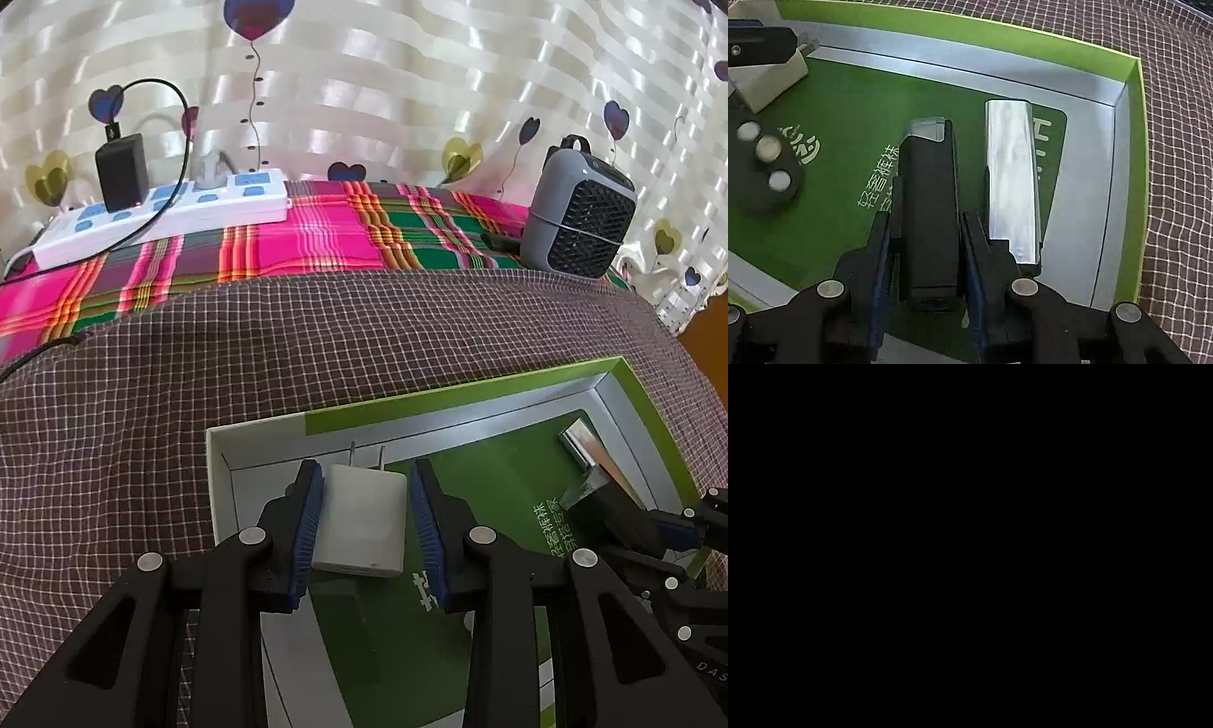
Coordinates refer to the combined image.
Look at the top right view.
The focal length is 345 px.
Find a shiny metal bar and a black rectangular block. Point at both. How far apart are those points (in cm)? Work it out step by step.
Shiny metal bar: at (1012, 179), depth: about 12.9 cm
Black rectangular block: at (929, 208), depth: about 10.7 cm
Difference across the image: about 3.3 cm
Depth difference = 12.9 - 10.7 = 2.2 cm
Straight-line distance = sqrt(difference across the image^2 + depth difference^2) = sqrt(3.3^2 + 2.2^2) = 4.0 cm
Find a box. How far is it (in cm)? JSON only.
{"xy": [1140, 152], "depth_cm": 10.7}
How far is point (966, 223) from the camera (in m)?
0.10
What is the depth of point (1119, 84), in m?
0.14
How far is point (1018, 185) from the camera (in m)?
0.13
